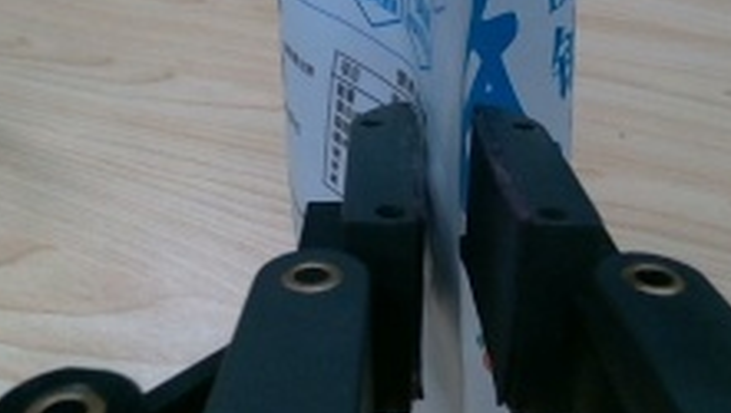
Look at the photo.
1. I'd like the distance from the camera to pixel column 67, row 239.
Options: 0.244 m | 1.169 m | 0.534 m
0.244 m
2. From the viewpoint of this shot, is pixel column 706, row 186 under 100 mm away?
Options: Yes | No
No
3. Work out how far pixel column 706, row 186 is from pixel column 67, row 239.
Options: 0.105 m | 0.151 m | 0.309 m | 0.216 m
0.216 m
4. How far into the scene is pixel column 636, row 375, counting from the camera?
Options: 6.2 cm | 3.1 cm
6.2 cm
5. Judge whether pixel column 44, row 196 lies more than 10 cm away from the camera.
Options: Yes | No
Yes
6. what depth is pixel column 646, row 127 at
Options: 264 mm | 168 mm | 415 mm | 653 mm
264 mm
